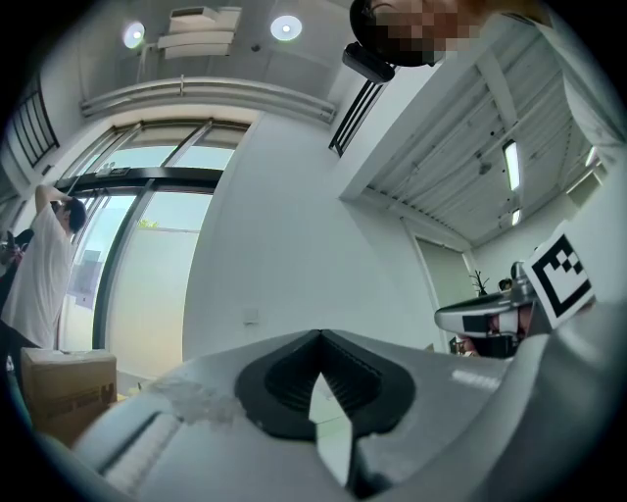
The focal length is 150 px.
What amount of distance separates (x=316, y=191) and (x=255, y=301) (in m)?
1.203

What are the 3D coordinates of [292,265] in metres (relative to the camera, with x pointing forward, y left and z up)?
(1.005, 0.171, -0.075)

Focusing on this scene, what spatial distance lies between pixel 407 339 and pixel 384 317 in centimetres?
35.1

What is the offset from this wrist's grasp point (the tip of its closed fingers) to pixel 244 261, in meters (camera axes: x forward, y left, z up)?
(0.772, 0.471, 0.009)

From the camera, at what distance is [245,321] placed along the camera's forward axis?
0.732m

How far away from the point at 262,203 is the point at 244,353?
4.050ft

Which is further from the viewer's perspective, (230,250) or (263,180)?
(263,180)

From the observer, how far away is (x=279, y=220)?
1130 millimetres

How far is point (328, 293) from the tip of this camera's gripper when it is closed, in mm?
939

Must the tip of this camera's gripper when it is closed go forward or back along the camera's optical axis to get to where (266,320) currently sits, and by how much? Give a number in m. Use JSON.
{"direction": "forward", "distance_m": 0.677}

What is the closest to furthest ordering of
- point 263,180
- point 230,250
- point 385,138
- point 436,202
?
point 230,250
point 385,138
point 263,180
point 436,202

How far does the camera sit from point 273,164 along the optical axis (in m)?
1.421

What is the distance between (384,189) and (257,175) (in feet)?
5.175

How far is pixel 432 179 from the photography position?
1.596 m

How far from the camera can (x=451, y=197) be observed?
190.9 cm

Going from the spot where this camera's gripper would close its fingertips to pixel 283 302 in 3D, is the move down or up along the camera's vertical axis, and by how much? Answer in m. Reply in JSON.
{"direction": "down", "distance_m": 0.243}

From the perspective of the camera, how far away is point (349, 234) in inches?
53.96

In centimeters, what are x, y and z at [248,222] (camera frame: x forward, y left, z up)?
(101.1, 50.5, 23.7)

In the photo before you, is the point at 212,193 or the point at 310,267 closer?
the point at 310,267

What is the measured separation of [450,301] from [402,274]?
1.761m

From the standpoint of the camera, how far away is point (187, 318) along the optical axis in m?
0.590

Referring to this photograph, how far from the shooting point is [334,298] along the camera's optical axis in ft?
3.343

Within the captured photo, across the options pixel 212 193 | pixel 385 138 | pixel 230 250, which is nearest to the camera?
pixel 230 250

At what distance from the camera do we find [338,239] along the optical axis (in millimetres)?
1284

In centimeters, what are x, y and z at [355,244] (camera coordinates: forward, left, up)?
(134.5, -35.1, 9.0)

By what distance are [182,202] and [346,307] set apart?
1.871 meters

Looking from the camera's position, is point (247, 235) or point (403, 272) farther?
point (403, 272)
